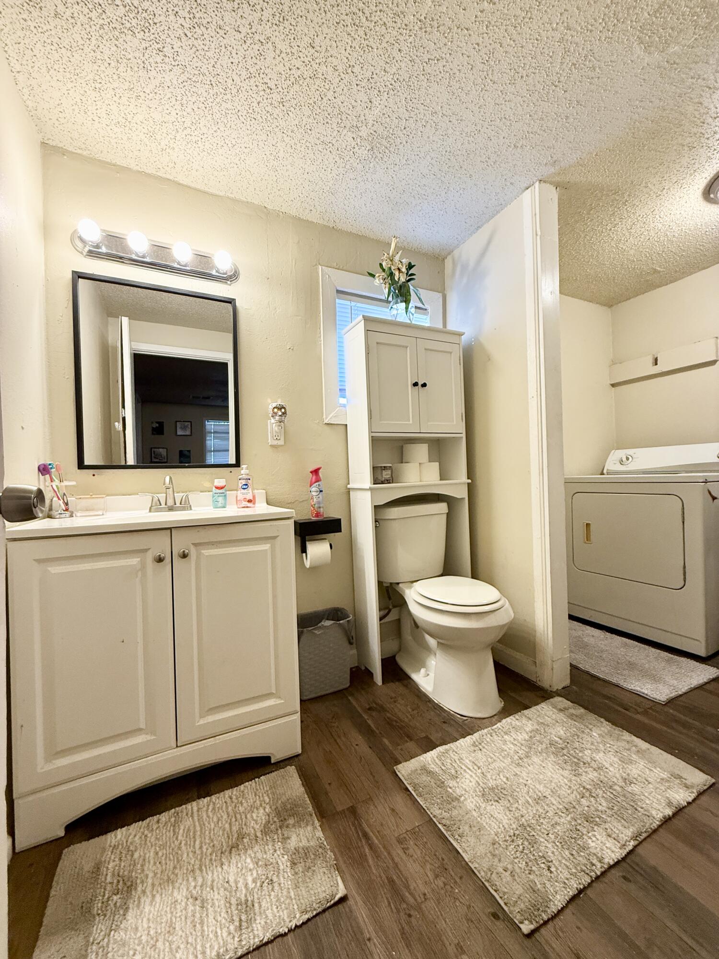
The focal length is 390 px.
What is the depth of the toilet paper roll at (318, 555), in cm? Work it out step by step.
Edge pixels: (316, 539), (316, 567)
True size ≈ 13.5 cm
Size in the image = 567 - 539 = 28 px
Distance = focal length * true size / size in the image = 390 * 13.5 / 28 = 188.0 cm
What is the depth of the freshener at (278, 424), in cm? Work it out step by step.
Edge pixels: (278, 402), (276, 446)
True size ≈ 20.6 cm
Size in the image = sqrt((278 - 276)^2 + (446 - 402)^2) = 44 px
Distance = focal length * true size / size in the image = 390 * 20.6 / 44 = 182.6 cm
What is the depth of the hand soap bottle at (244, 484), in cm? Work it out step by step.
Edge pixels: (245, 465), (245, 508)
True size ≈ 18.2 cm
Size in the image = 508 - 465 = 43 px
Distance = focal length * true size / size in the image = 390 * 18.2 / 43 = 165.1 cm
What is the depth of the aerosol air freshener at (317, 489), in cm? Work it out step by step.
Edge pixels: (315, 468), (317, 518)
True size ≈ 23.9 cm
Size in the image = sqrt((317 - 315)^2 + (518 - 468)^2) = 50 px
Distance = focal length * true size / size in the image = 390 * 23.9 / 50 = 186.4 cm
